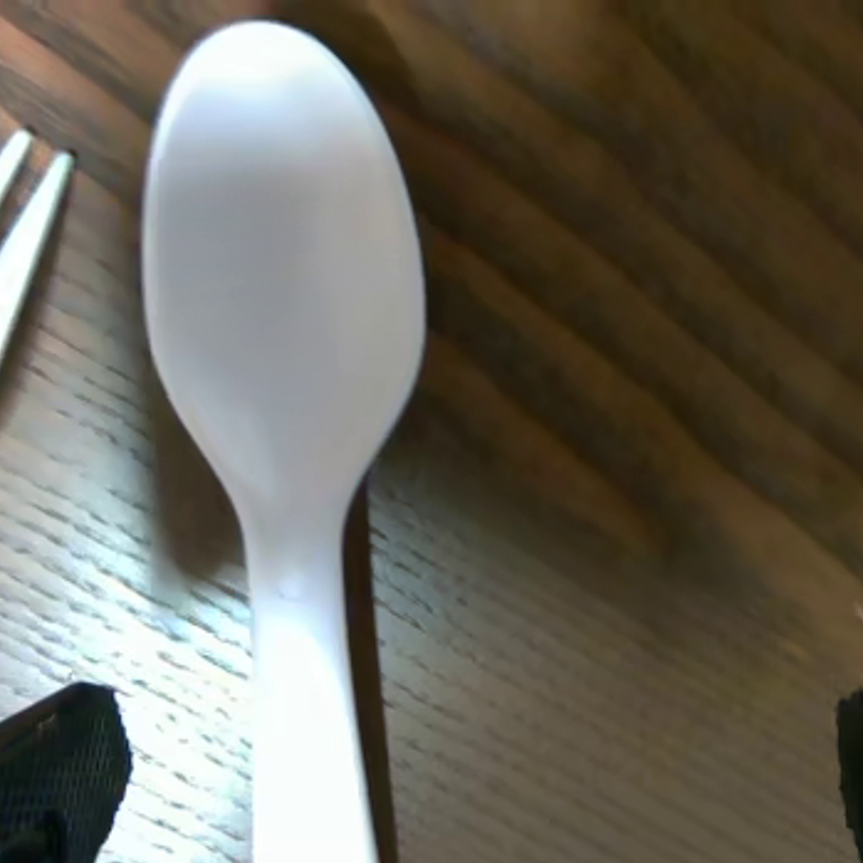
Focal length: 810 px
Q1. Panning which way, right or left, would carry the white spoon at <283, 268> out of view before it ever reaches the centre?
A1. right

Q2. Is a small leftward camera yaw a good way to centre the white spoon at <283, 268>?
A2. yes

